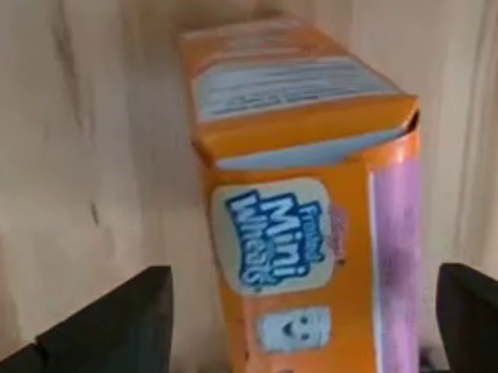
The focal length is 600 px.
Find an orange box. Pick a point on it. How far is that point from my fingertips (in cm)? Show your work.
Where the fingertips would meet: pixel (314, 288), depth ≈ 10.9 cm
Orange box: pixel (304, 120), depth ≈ 10.2 cm
Ahead = object depth - fingertip depth = 10.2 - 10.9 = -0.7 cm
Right of the fingertips ≈ -0.2 cm
Down from the fingertips ≈ -3.0 cm
Distance = √(ahead² + right² + down²) = √((-0.7)² + (-0.2)² + (-3.0)²) = 3.1 cm
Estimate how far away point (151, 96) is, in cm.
22.0
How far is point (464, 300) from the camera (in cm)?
9.3
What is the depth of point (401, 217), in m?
0.109
